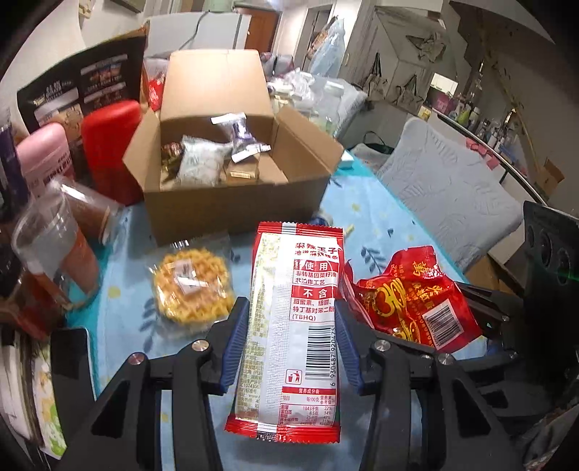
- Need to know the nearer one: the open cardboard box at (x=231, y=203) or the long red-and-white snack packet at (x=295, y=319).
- The long red-and-white snack packet
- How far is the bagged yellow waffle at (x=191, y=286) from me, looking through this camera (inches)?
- 7.3 inches
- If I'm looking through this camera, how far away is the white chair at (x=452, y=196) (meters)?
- 0.460 meters
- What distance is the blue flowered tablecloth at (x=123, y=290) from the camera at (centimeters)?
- 19.4 centimeters
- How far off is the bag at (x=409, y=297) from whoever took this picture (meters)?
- 0.137 meters
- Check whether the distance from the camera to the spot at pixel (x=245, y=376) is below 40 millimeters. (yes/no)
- No
